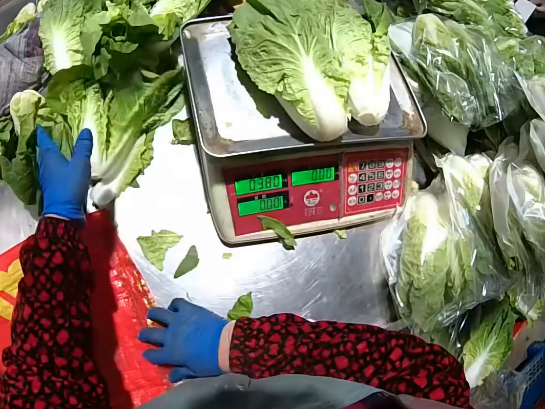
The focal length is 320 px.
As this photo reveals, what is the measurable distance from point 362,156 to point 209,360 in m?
0.35

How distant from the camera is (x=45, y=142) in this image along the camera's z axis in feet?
1.03

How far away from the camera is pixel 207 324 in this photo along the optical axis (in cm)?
36.6

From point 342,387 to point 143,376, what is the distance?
32.4 centimetres

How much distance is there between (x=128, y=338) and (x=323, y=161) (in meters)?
0.38

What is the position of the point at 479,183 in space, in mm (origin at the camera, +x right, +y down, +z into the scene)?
(347, -50, 445)

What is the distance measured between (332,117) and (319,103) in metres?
0.02

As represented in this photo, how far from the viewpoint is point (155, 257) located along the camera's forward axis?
437 millimetres

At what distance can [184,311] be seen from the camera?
38.6 centimetres

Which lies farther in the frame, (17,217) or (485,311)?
(485,311)

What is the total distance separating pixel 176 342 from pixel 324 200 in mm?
286

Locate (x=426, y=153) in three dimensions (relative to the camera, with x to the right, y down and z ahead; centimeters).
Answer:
(29.7, -10.7, 55.2)

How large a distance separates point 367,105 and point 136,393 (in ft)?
1.71

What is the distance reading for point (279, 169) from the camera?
0.42 meters

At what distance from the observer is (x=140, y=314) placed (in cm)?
41.3

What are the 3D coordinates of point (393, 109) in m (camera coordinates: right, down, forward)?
(0.188, -0.150, 0.446)

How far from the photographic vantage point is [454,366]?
0.24 meters

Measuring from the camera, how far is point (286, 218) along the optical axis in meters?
0.46

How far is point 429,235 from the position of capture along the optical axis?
17.76 inches
